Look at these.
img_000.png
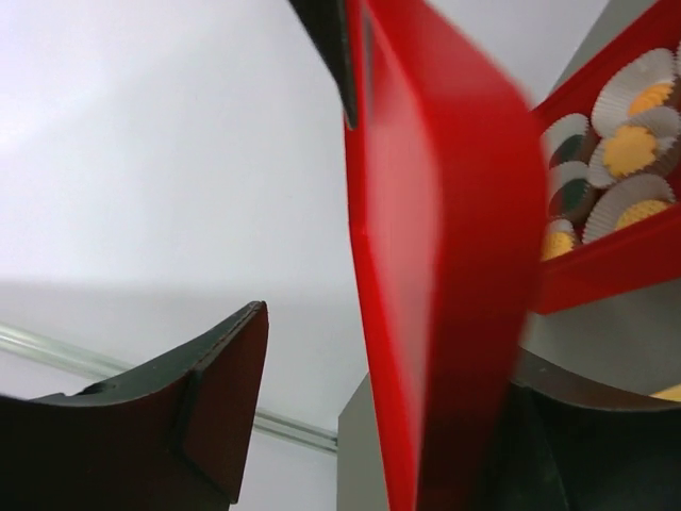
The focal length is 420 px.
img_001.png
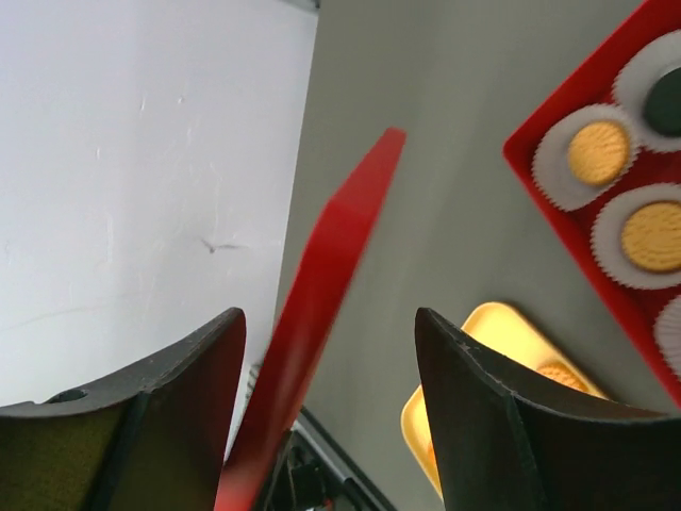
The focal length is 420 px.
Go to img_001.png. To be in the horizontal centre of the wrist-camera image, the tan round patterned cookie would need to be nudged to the left.
